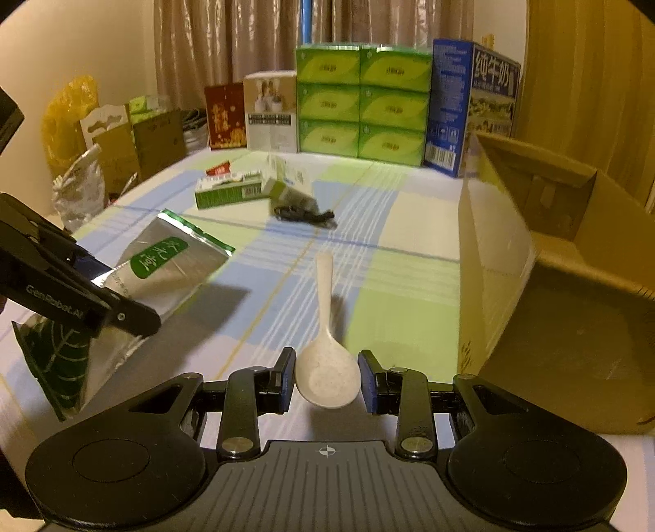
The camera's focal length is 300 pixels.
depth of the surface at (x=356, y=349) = 9 in
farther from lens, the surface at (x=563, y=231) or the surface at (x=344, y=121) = the surface at (x=344, y=121)
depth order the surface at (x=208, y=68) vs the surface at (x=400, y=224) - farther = the surface at (x=208, y=68)
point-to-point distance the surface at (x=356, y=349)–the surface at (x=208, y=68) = 70 in
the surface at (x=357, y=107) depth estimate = 21 in
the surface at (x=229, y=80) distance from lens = 54 in
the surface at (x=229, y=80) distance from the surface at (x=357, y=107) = 50 in
